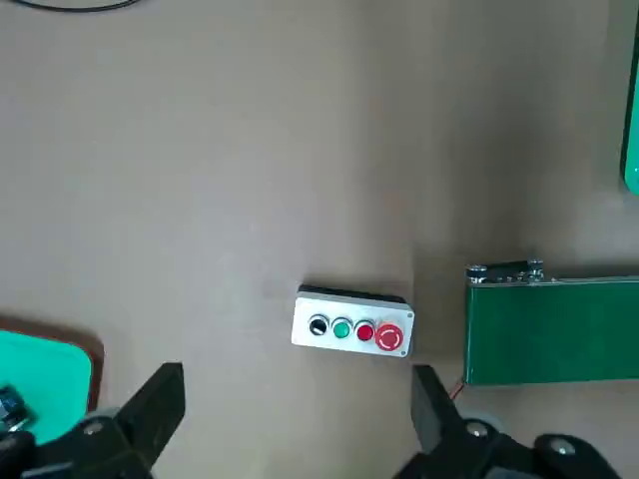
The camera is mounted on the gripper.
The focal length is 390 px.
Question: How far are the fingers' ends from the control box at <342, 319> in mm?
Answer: 396 mm.

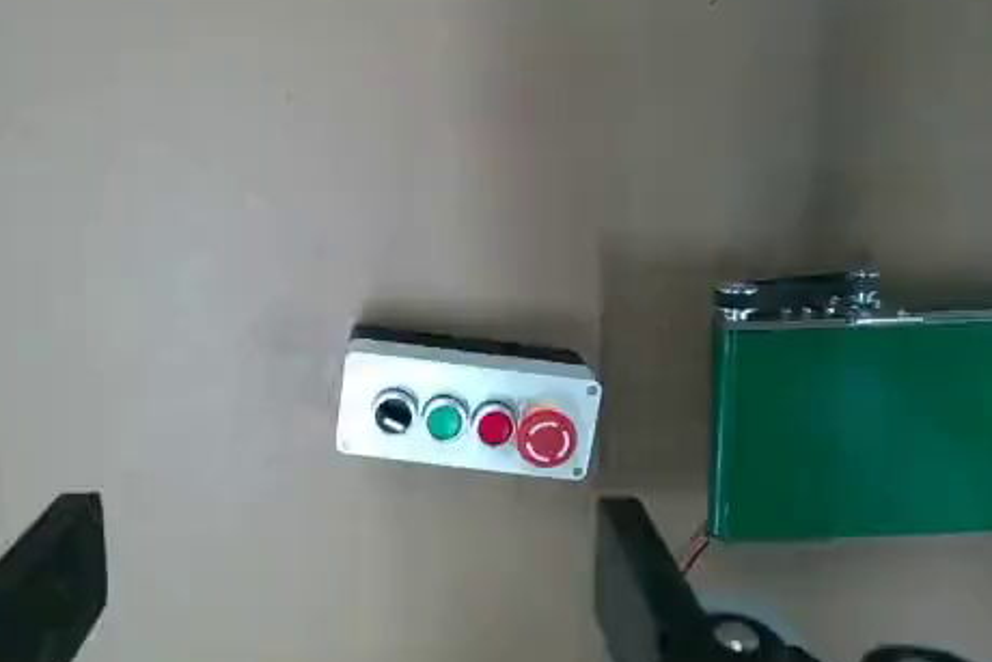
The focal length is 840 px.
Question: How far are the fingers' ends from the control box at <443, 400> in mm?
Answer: 395 mm.

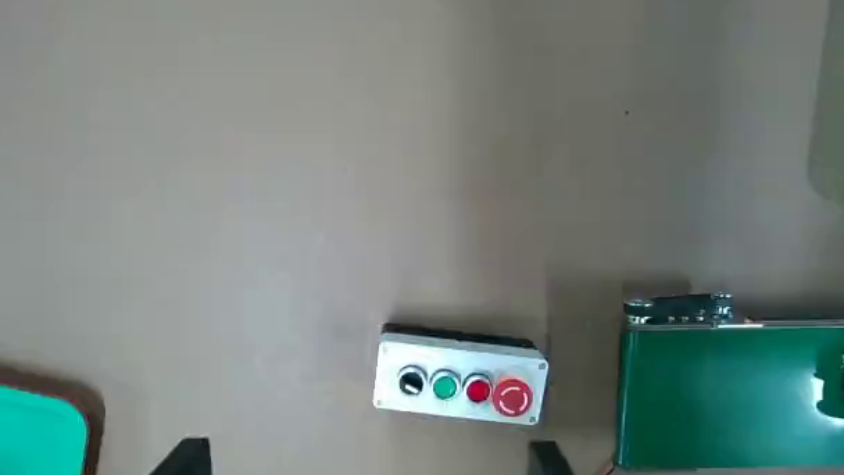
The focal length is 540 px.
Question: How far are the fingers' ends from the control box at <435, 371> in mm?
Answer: 385 mm.

